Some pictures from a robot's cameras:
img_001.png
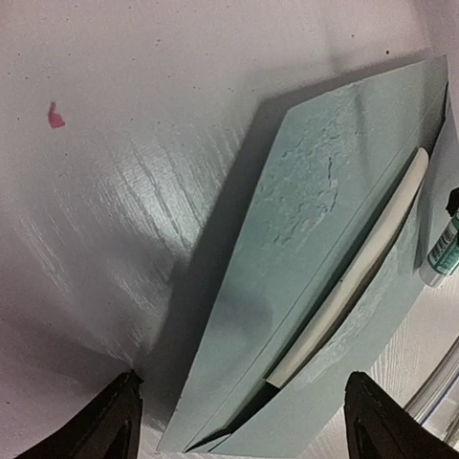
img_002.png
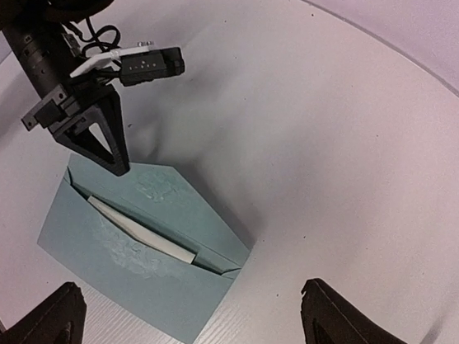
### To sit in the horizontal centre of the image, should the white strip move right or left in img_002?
Right.

